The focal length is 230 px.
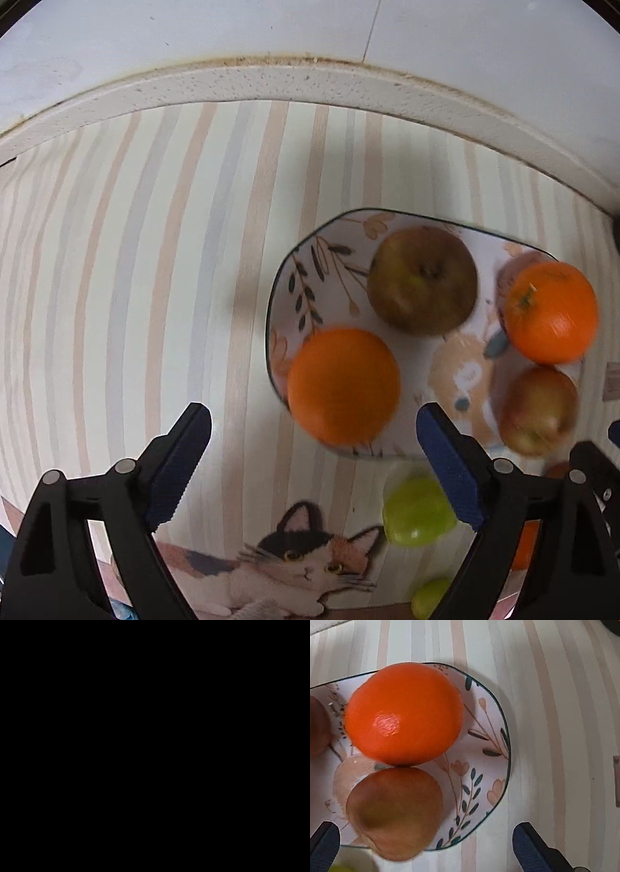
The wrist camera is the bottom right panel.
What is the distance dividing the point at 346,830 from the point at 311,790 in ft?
0.212

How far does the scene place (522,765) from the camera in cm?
19.7

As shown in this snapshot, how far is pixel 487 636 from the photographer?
0.225m

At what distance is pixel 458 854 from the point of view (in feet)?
0.603

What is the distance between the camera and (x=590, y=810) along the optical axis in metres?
0.185

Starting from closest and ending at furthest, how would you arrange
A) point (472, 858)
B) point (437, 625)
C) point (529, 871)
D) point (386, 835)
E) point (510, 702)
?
point (529, 871), point (386, 835), point (472, 858), point (510, 702), point (437, 625)

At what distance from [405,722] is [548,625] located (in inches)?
8.05

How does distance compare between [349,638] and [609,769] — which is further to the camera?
[349,638]

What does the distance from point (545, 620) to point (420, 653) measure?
0.149 m

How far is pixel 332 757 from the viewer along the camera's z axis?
20.1 cm

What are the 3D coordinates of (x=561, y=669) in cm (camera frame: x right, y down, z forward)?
(10.1, -7.8, 21.3)

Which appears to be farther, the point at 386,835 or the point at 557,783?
the point at 557,783

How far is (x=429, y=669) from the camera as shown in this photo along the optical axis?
145 mm

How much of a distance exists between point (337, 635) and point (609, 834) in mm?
384

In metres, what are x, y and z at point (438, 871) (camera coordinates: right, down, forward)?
(-0.020, 0.110, 0.181)

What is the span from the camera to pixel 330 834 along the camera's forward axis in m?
0.088

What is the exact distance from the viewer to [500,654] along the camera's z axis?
22.0 cm

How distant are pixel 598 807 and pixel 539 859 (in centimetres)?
14.0

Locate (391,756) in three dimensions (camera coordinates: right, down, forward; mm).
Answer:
(-47, 6, 142)

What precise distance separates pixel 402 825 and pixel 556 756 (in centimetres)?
14.3

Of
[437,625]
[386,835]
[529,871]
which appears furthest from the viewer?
[437,625]

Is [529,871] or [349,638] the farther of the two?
[349,638]

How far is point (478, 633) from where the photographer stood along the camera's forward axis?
0.745 ft
